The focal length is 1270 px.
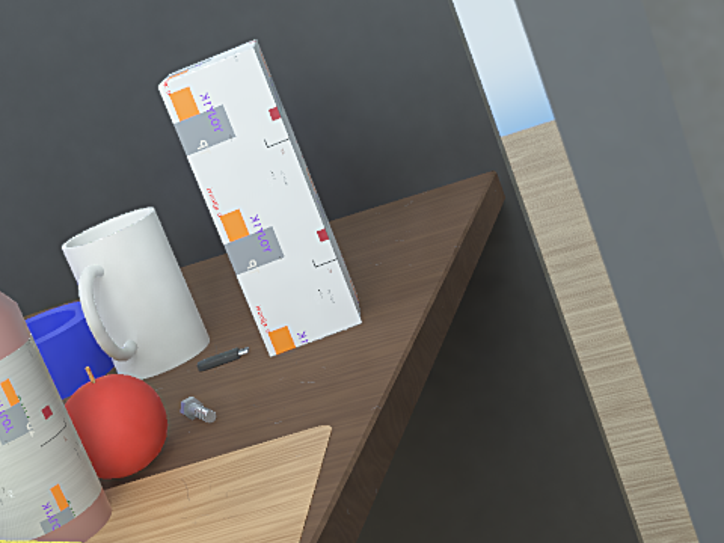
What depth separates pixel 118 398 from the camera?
72.4 cm

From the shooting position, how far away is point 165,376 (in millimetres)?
920

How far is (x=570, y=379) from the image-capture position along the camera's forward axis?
47.63 inches

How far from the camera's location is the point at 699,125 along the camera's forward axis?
0.272 metres

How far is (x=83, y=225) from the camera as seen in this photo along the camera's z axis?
1272 millimetres

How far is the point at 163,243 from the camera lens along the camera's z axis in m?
0.935

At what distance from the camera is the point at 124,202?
125.2 centimetres

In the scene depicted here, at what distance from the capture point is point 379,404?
28.12 inches
